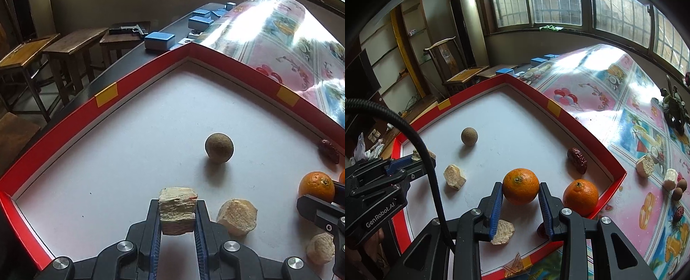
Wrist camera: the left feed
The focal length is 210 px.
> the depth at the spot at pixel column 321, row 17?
Approx. 84.6 centimeters
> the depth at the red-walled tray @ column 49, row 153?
Approx. 15.1 centimeters
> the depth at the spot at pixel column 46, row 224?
Approx. 12.6 centimeters
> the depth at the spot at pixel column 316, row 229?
Approx. 13.4 centimeters
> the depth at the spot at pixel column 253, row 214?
Approx. 12.6 centimeters
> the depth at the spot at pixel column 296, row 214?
Approx. 14.2 centimeters
